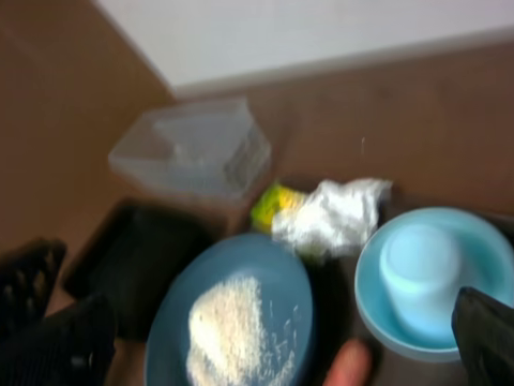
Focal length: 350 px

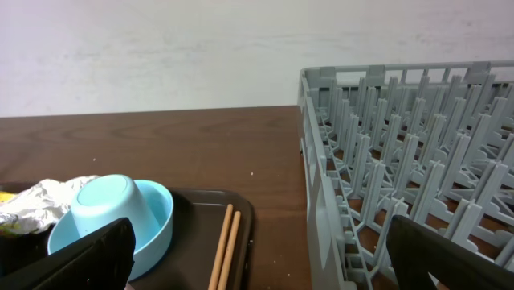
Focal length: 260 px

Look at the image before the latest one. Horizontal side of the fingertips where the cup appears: right
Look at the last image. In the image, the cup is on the left.
